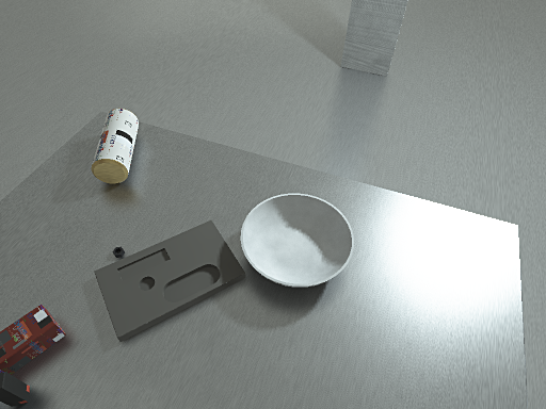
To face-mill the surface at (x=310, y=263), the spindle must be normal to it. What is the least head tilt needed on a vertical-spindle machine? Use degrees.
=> 1
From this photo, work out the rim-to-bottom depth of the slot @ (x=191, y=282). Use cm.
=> 0.7
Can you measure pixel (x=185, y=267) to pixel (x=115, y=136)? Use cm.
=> 25.4
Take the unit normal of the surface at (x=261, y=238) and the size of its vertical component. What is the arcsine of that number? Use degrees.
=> 57
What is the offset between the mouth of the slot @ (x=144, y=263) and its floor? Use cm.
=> 0.4
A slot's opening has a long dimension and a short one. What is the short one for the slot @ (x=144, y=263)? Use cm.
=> 2.1
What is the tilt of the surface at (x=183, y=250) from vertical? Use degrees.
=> 90
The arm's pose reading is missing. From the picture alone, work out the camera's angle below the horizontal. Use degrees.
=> 50
